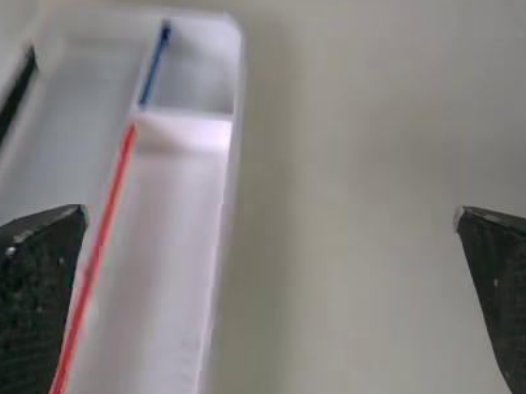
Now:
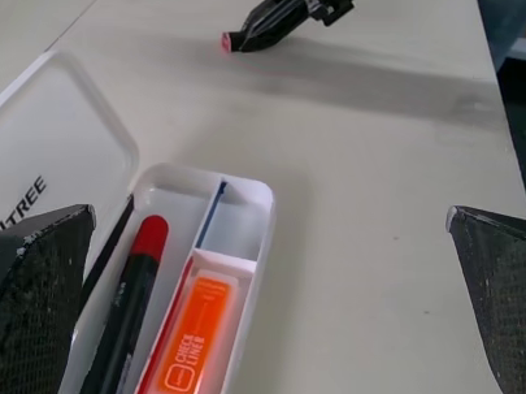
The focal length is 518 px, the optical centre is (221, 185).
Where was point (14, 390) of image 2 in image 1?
on the gripper
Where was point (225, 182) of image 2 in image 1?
[168, 26]
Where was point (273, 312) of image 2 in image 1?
[261, 187]
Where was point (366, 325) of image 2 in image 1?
[390, 190]
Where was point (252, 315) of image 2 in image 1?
[232, 194]
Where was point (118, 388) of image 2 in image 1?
hidden
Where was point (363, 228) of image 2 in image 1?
[360, 70]
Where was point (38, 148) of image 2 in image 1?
out of view
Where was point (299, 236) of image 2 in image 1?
[279, 86]
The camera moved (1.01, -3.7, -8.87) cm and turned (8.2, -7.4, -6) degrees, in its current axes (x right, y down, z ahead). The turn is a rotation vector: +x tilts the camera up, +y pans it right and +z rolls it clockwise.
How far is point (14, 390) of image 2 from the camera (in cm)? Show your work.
Same point in image 1: it moves with the camera, so can't triangulate
Estimated depth ≈ 6.7 cm
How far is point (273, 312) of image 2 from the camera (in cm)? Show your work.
Same point in image 1: (261, 187)
Lens distortion: small
With the camera's turn undone = (261, 187) rotated by (-8.2, 7.4, 6) degrees = (326, 270)
Disparity in x = 326 - 273 = 53 px
Pixels from centre = 326 - 221 = 105 px
Depth = (focal length · move right - pixels from centre · move ahead) / disparity = (518 · 1.01 - 105 · (-8.87)) / 53 = (523.18 - (-931.35)) / 53 = 1454.53 / 53 = 27.4 cm
